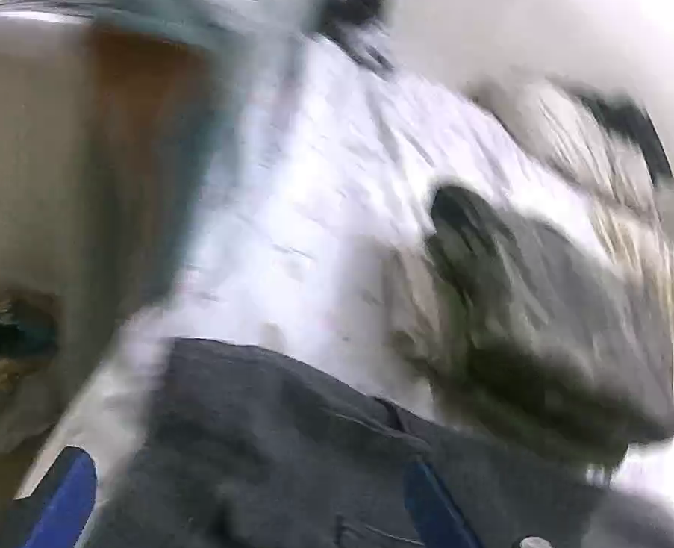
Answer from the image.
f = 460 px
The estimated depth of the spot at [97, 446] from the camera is 20.5 centimetres.
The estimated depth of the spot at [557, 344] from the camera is 29.6 centimetres.
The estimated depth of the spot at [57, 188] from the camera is 45.1 centimetres.
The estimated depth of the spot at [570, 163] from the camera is 116.1 centimetres.
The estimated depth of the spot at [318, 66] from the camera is 77.7 centimetres.
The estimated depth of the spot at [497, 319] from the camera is 28.8 centimetres.
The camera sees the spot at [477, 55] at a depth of 124.2 centimetres.
